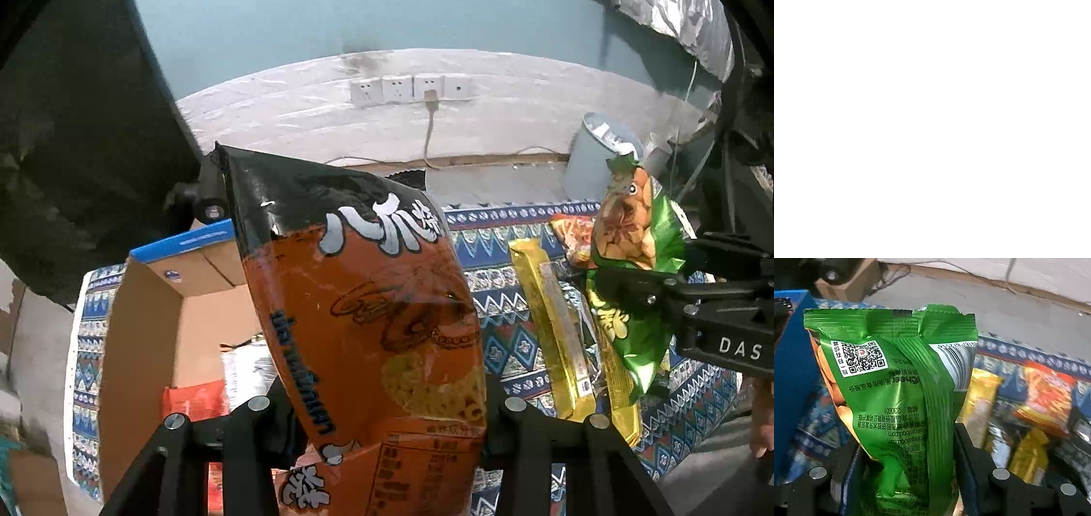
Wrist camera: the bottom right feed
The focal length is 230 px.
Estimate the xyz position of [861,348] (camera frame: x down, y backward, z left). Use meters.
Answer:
(-0.014, -0.082, 0.026)

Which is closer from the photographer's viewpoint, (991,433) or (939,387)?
(939,387)

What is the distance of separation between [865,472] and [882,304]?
863 mm

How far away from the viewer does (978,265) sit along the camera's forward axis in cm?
77.7

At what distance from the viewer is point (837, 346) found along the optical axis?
0.080 m

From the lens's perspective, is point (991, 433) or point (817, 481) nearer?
point (817, 481)

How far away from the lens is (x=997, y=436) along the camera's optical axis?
259 millimetres

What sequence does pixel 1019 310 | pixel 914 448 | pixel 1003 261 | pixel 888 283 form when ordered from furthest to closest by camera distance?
1. pixel 888 283
2. pixel 1019 310
3. pixel 1003 261
4. pixel 914 448

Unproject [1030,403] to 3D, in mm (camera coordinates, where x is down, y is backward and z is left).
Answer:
(19, -244, -109)

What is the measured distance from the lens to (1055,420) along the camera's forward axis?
0.235 m

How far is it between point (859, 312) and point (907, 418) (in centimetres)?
4.5

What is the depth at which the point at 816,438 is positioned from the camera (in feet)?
0.894

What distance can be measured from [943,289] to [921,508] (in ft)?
2.874

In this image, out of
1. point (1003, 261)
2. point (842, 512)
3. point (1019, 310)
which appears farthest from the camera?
point (1019, 310)

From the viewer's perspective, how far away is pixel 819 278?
797mm

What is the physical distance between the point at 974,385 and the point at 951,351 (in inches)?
7.50

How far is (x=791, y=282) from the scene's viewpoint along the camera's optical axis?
0.686 meters

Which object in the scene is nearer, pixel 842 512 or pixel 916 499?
pixel 842 512

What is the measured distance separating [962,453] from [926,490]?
0.072ft

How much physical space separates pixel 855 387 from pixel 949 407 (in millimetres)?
38

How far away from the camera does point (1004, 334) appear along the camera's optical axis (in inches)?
29.85

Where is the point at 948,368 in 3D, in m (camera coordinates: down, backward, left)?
(-0.007, -0.094, -0.006)

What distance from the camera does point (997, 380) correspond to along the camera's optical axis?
288mm
